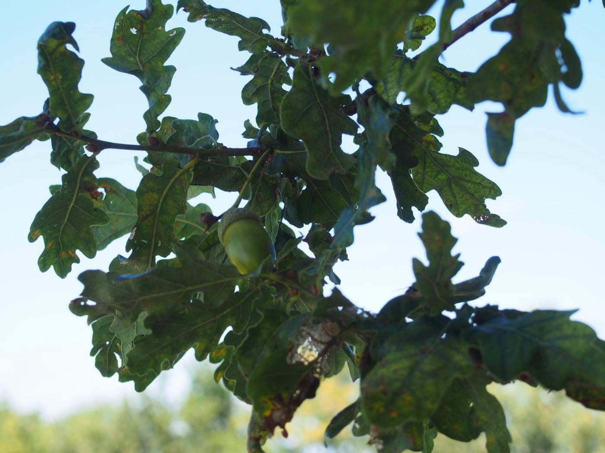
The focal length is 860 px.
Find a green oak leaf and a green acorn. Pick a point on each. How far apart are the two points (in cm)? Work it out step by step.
Green oak leaf: pixel (154, 289), depth ≈ 32.7 cm
Green acorn: pixel (245, 239), depth ≈ 35.7 cm
Difference across the image ≈ 3.7 cm
Depth difference = 35.7 - 32.7 = 3.0 cm
Distance = √(difference across the image² + depth difference²) = √(3.7² + 3.0²) = 4.8 cm
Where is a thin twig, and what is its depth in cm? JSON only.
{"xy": [161, 147], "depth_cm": 38.4}
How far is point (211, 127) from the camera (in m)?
0.409
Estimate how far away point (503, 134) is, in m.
0.272
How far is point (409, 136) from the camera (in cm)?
38.2
